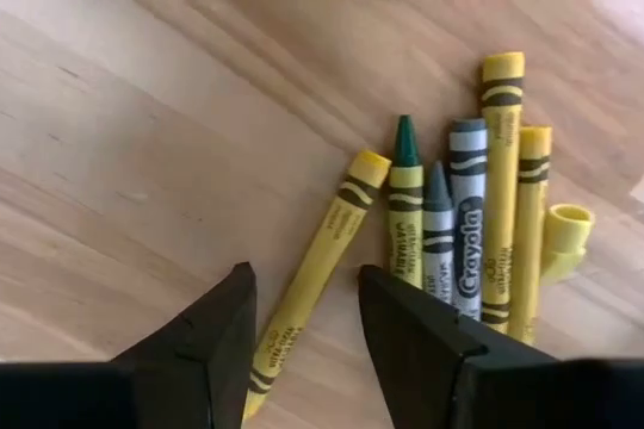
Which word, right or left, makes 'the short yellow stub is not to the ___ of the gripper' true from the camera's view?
left
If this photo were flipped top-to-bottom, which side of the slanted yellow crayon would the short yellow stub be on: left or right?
right
